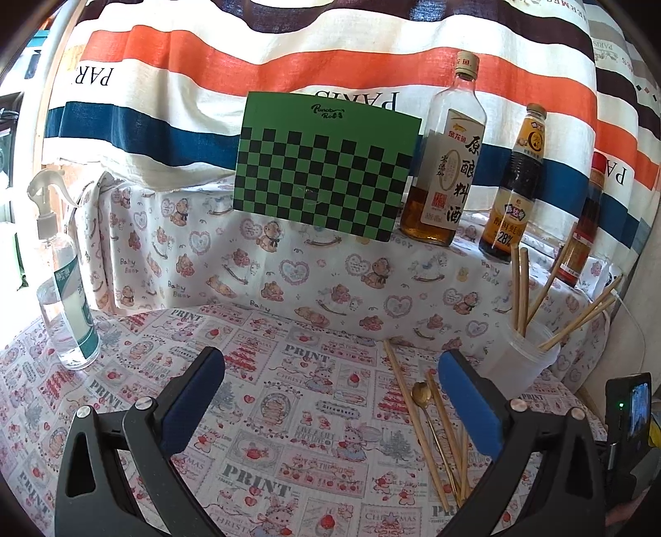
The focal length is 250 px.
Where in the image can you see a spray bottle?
(66,298)

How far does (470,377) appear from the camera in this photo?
0.079m

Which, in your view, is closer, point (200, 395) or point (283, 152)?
point (200, 395)

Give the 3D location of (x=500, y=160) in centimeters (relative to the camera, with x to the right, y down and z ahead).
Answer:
(24.6, -16.5, 27.5)

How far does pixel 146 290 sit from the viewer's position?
1.183 feet

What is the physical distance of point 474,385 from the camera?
0.243 ft

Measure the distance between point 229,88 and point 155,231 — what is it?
0.228 m

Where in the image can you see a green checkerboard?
(326, 165)

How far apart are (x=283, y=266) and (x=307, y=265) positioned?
0.031 meters

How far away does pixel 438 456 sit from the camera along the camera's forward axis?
0.185m

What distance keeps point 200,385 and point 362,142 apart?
8.88 inches

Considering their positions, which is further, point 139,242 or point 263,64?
point 139,242

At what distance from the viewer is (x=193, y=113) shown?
0.245 meters

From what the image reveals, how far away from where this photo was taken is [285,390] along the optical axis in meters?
0.236

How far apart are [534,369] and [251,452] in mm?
310

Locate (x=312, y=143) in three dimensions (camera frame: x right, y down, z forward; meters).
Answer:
(-0.016, -0.125, 0.218)

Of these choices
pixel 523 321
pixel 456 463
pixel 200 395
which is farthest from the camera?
pixel 523 321

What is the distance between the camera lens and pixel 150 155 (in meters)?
0.258

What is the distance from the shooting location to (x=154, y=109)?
0.237 meters
